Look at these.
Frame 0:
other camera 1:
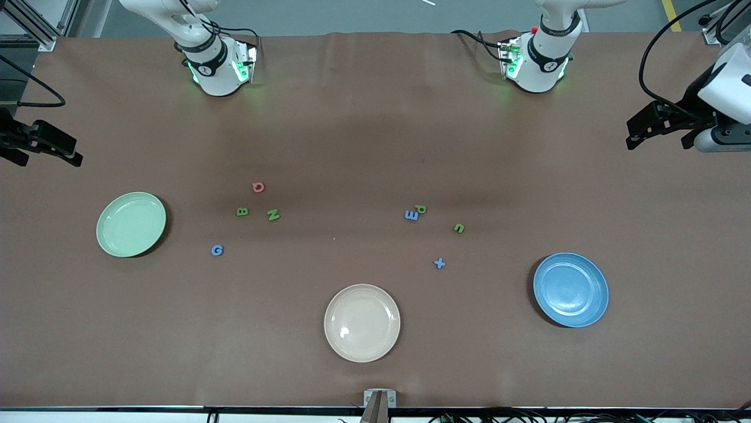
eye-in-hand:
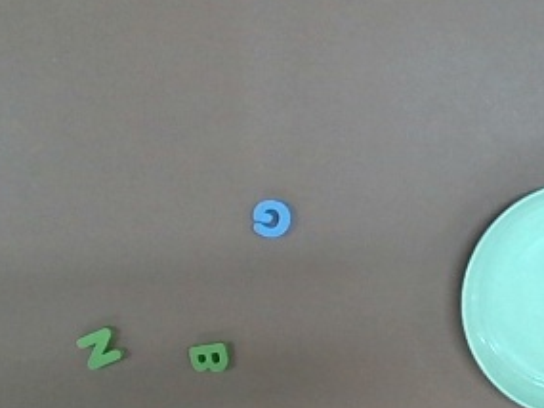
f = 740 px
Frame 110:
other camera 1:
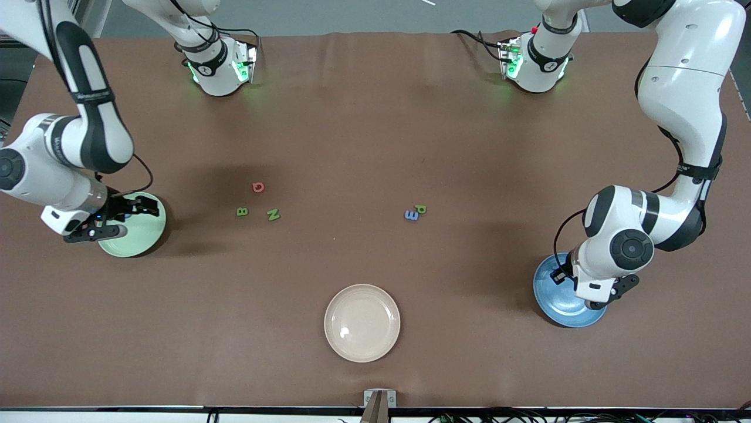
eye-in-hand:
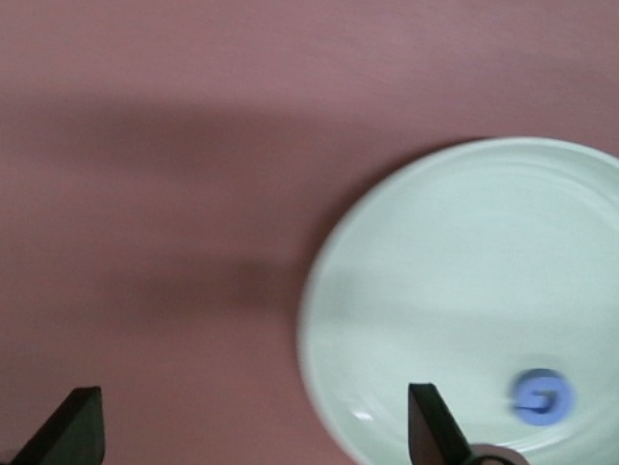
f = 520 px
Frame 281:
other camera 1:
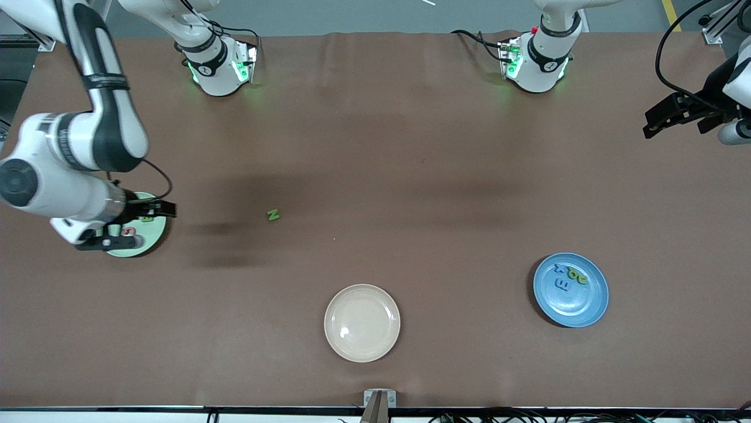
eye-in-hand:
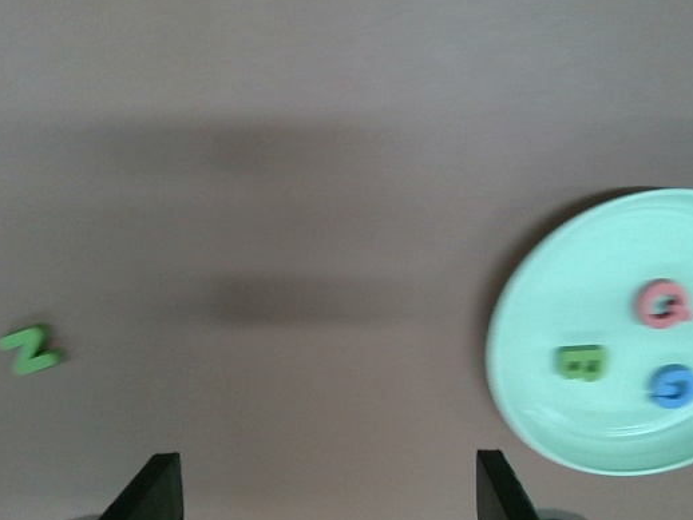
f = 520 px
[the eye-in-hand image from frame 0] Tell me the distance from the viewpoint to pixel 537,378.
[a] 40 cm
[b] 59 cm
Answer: b
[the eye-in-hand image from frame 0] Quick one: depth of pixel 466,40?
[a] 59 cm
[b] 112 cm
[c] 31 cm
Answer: a
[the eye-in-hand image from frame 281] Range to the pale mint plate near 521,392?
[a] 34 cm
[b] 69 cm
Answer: a
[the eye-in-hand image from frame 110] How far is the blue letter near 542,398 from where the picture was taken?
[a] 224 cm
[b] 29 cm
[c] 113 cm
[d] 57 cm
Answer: b
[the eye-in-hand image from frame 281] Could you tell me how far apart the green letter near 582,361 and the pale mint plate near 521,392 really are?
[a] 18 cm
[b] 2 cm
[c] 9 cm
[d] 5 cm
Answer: d
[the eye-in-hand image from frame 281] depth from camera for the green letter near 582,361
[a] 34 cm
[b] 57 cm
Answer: a
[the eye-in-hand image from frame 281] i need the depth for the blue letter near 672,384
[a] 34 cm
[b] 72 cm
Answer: a
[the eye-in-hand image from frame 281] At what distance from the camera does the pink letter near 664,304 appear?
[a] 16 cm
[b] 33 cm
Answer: b
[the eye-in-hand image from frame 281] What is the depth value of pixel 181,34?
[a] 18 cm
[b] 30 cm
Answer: b
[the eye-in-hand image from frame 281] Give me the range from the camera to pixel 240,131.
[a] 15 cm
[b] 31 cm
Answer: b
